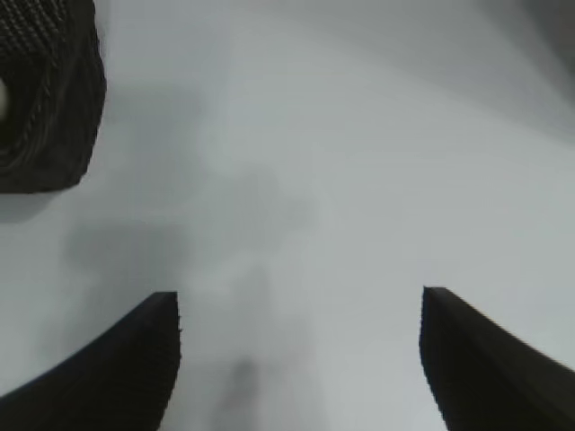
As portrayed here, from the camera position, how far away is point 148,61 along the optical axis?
0.420 m

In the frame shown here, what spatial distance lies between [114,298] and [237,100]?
19.2cm

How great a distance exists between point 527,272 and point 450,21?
0.258 metres

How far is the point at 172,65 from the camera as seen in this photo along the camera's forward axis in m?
0.419

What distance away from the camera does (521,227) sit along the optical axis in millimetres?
361

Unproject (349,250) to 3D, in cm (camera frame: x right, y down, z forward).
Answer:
(4.5, 3.2, 35.2)

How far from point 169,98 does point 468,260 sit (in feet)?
0.912

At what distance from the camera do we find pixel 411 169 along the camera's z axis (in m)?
0.385

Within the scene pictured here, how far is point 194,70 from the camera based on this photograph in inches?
16.46

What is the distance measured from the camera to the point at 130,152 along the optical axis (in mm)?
385

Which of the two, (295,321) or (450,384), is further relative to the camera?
(295,321)

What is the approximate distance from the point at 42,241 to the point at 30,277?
2.8cm

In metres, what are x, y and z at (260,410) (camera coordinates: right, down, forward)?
(-0.019, 0.130, 0.301)

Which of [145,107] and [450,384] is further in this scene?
[145,107]

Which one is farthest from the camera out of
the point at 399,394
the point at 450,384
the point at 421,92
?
the point at 421,92

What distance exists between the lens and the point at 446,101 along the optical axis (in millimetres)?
417

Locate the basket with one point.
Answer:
[54, 109]

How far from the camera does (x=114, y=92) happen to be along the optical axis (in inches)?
15.96
